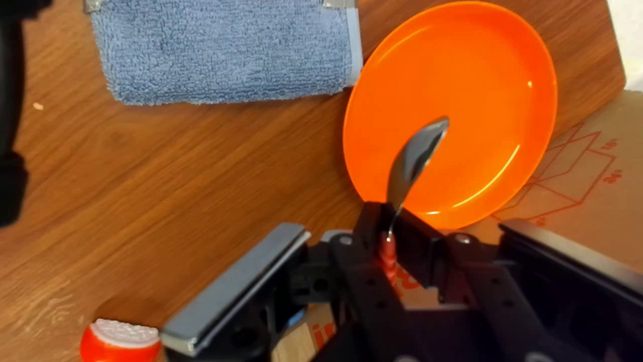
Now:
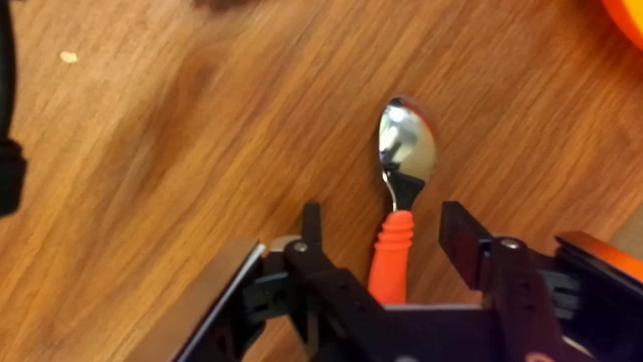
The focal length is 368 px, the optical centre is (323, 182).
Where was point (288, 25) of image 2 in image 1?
[172, 126]
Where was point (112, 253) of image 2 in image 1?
[28, 213]
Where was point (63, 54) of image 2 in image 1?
[34, 104]
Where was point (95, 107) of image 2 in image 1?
[45, 135]
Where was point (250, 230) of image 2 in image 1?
[118, 224]
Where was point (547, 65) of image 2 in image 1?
[318, 186]
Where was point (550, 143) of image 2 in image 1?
[312, 226]
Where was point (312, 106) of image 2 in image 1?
[174, 169]
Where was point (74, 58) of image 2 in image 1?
[41, 107]
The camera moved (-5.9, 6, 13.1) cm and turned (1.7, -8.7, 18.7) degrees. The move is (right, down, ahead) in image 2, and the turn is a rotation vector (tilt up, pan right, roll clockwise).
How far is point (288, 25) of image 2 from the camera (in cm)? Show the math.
In image 1: (172, 126)
Lens distortion: small
Without the rotation = (172, 126) rotated by (-1.7, 8.7, -18.7) degrees = (226, 179)
Shift in y = 179 − 25 = 154 px
Pixels from centre = 179 − 182 = -3 px
Depth = (focal length × move down − pixels from centre × move ahead) ÷ shift = (368 × 6 − (-3) × 13.1) ÷ 154 = (2208 − (-39.3)) ÷ 154 = 2247.3 ÷ 154 = 14.6 cm
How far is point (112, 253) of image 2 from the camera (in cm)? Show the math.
In image 1: (28, 213)
Lens distortion: small
Without the rotation = (28, 213) rotated by (-1.7, 8.7, -18.7) degrees = (132, 297)
Shift in y = 297 − 253 = 44 px
Pixels from centre = 297 − 182 = 115 px
Depth = (focal length × move down − pixels from centre × move ahead) ÷ shift = (368 × 6 − 115 × 13.1) ÷ 44 = (2208 − 1506.5) ÷ 44 = 701.5 ÷ 44 = 15.9 cm
